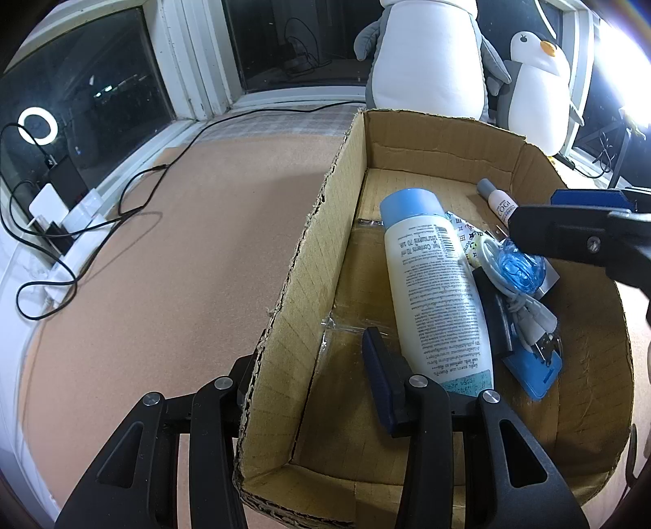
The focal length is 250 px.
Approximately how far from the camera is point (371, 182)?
8.10 inches

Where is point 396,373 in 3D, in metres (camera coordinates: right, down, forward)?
(0.028, 0.038, 0.083)

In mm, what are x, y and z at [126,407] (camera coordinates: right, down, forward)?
(-135, 95, 115)

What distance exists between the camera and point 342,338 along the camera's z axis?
132mm

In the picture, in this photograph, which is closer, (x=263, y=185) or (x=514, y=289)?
(x=514, y=289)

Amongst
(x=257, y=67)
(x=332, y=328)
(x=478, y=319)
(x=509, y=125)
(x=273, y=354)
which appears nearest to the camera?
(x=273, y=354)

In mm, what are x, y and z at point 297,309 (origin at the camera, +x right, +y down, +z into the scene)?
(-9, 15, 94)

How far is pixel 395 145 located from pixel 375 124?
0.027 meters

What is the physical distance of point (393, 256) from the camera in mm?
132

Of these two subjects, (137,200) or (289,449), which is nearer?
(289,449)

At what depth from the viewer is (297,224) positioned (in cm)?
19.4

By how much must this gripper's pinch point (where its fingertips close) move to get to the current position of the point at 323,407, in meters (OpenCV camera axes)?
(0.002, 0.033, -0.020)

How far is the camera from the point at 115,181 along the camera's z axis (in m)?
0.283

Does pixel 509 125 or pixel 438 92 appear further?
pixel 509 125

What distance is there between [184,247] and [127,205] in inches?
6.88

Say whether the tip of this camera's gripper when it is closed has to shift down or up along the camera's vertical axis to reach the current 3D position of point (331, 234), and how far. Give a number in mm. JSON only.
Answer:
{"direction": "up", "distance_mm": 54}

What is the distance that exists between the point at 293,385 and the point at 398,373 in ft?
0.138

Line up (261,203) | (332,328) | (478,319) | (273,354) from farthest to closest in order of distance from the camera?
(261,203) → (332,328) → (478,319) → (273,354)

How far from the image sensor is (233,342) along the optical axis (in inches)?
5.58

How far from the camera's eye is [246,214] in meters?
0.208

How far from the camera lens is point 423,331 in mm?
103

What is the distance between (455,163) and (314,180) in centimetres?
13.6

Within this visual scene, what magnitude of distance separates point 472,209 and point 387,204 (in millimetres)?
86

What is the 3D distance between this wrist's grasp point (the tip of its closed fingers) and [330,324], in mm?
11

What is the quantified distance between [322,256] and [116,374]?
17.7cm

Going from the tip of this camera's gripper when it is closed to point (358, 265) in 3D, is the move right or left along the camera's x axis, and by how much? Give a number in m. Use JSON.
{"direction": "right", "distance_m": 0.024}

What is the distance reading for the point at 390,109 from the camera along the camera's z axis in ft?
0.581
